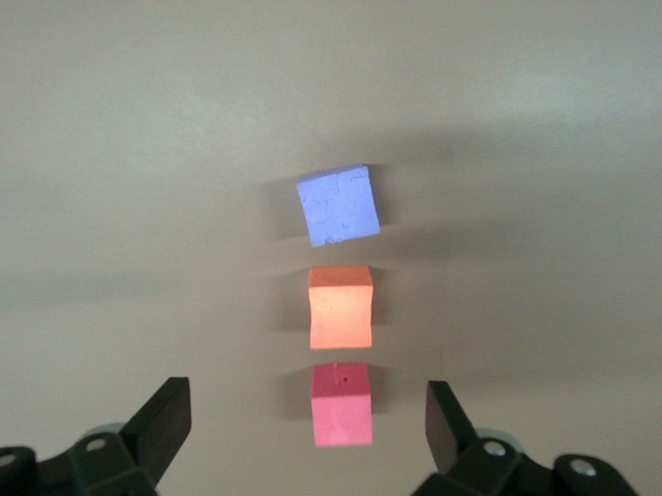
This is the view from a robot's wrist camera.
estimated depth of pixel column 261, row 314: 43.7 centimetres
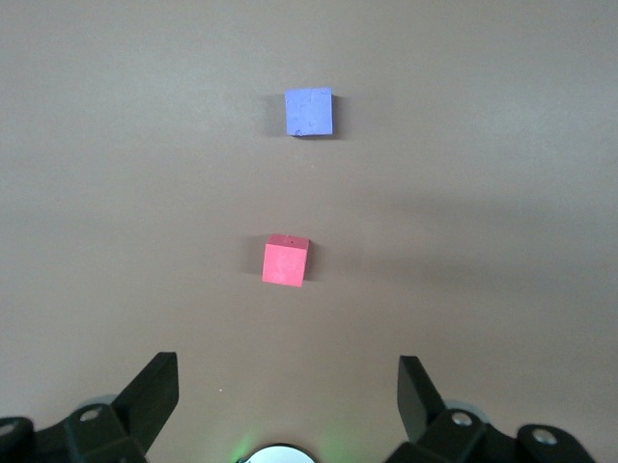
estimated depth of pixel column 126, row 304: 64.1 centimetres
